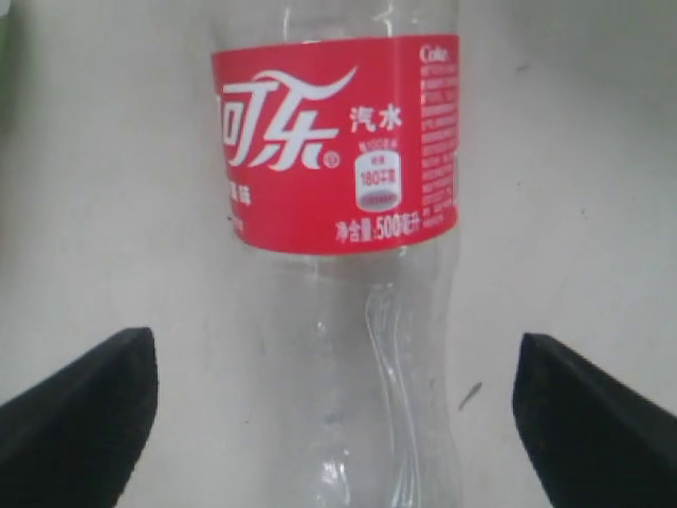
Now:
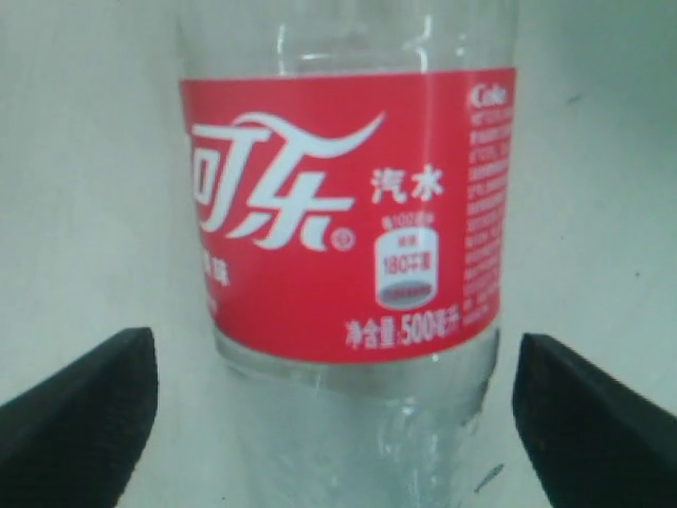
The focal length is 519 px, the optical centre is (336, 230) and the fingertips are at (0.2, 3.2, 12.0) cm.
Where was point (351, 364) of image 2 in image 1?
[341, 254]
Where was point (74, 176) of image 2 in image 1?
[124, 142]
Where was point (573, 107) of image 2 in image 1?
[521, 75]
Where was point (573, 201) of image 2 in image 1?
[526, 154]
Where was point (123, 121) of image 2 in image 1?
[163, 93]
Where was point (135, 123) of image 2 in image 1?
[174, 94]
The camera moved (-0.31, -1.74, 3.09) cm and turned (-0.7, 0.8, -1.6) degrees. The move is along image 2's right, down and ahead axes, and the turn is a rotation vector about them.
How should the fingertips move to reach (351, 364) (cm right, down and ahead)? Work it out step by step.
Same point in image 1: (341, 254)
Lens distortion: small
Corrected for the turn = (341, 254) rotated by (0.7, -0.8, 1.6) degrees = (333, 248)
Disparity in y = 248 - 364 = -116 px
Pixels from centre = 248 - 230 = 18 px
Depth = (focal length × move down - pixels from centre × move ahead) / disparity = (519 × (-1.74) - 18 × 3.09) / (-116) = (-903.06 - 55.62) / (-116) = -958.68 / (-116) = 8.3 cm
Right of the camera = (x - centre x) × depth / focal length = (351 - 336) × 8.3 / 519 = 0.2 cm
Down from the camera = (y - centre y) × depth / focal length = (364 - 230) × 8.3 / 519 = 2.1 cm
From the fingertips = (right, down, depth) - fingertips = (0.2, 2.1, 8.3) - (0.2, 3.2, 12.0) = (0.0, -1.1, -3.7) cm
Between the fingers? no
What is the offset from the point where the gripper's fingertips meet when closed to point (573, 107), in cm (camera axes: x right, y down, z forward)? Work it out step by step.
Same point in image 1: (521, 75)
Lens distortion: small
Corrected for the turn = (521, 75) rotated by (0.7, -0.8, 1.6) degrees = (518, 74)
Disparity in x = 518 - 573 = -55 px
Pixels from centre = 518 - 336 = 182 px
Depth = (focal length × move right - pixels from centre × move ahead) / disparity = (519 × (-0.31) - 182 × 3.09) / (-55) = (-160.89 - 562.38) / (-55) = -723.27 / (-55) = 13.2 cm
Right of the camera = (x - centre x) × depth / focal length = (573 - 336) × 13.2 / 519 = 6.0 cm
Down from the camera = (y - centre y) × depth / focal length = (107 - 230) × 13.2 / 519 = -3.1 cm
From the fingertips = (right, down, depth) - fingertips = (6.0, -3.1, 13.2) - (0.2, 3.2, 12.0) = (5.8, -6.3, 1.2) cm
Between the fingers? no
